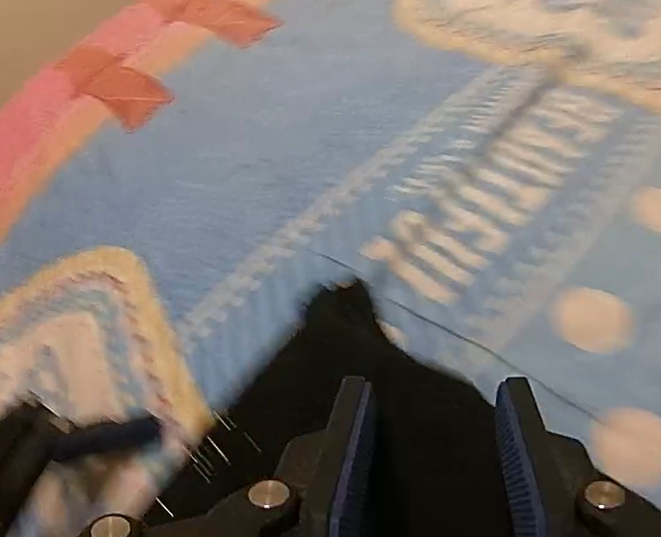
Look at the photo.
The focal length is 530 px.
[request] Camera distance of the bedspread at (x=511, y=143), in centimetres? Return JSON.
[reply] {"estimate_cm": 26.9}
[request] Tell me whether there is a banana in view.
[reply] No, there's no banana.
[request] If I'm looking through this camera, how far away is the surface at (x=301, y=194), in centimetres? Return JSON.
[reply] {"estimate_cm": 29.1}
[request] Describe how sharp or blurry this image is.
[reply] The image is rather blurry, with the printed pattern on the fabric smeared as if by motion.
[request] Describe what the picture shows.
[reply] Dark gripper jaws with blue inner pads are over a black fabric item lying on a light blue patterned cloth with cream dots and pink and orange trim.
